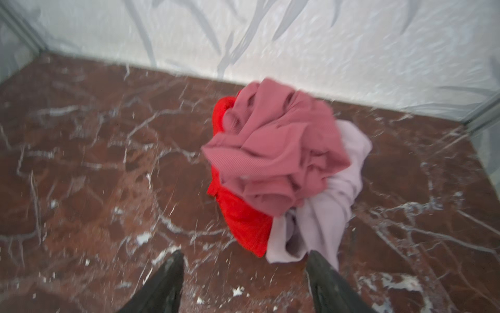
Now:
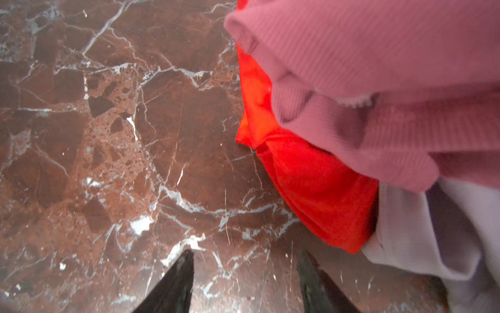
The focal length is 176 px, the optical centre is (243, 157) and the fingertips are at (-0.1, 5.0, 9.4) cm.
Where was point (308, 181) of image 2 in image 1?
[234, 212]
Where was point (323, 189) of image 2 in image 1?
[242, 217]
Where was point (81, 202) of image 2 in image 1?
[108, 222]
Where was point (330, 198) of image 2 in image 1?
[246, 221]
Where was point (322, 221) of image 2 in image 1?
[242, 234]
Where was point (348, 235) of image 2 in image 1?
[255, 242]
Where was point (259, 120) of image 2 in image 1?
[216, 182]
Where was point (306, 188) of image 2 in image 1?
[233, 215]
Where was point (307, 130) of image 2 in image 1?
[230, 187]
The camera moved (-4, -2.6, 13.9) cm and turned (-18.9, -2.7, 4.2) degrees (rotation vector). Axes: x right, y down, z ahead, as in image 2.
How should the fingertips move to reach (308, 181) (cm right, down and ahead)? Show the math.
Same point in image 1: (234, 212)
Lens distortion: small
Corrected for the turn = (234, 212) rotated by (18.9, 2.7, -4.2) degrees = (244, 152)
Shift in x = 244 - 308 = -64 px
Pixels from centre = 244 - 243 = 1 px
Depth = (focal length × move right - pixels from centre × move ahead) / shift = (176 × (-4) - 1 × 13.9) / (-64) = (-704 - 13.9) / (-64) = -717.9 / (-64) = 11.2 cm
Right of the camera = (x - centre x) × depth / focal length = (308 - 243) × 11.2 / 176 = 4.1 cm
Down from the camera = (y - centre y) × depth / focal length = (181 - 157) × 11.2 / 176 = 1.5 cm
From the fingertips = (right, down, depth) - fingertips = (4.1, 1.5, 11.2) - (-0.1, 5.0, 9.4) = (4.2, -3.5, 1.8) cm
Is that point where the fingertips would close? no
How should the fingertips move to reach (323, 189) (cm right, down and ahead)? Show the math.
Same point in image 1: (242, 217)
Lens distortion: small
Corrected for the turn = (242, 217) rotated by (18.9, 2.7, -4.2) degrees = (252, 156)
Shift in x = 252 - 323 = -71 px
Pixels from centre = 252 - 243 = 9 px
Depth = (focal length × move right - pixels from centre × move ahead) / shift = (176 × (-4) - 9 × 13.9) / (-71) = (-704 - 125.1) / (-71) = -829.1 / (-71) = 11.7 cm
Right of the camera = (x - centre x) × depth / focal length = (323 - 243) × 11.7 / 176 = 5.3 cm
Down from the camera = (y - centre y) × depth / focal length = (189 - 157) × 11.7 / 176 = 2.1 cm
From the fingertips = (right, down, depth) - fingertips = (5.3, 2.1, 11.7) - (-0.1, 5.0, 9.4) = (5.4, -2.9, 2.3) cm
Is that point where the fingertips would close? no
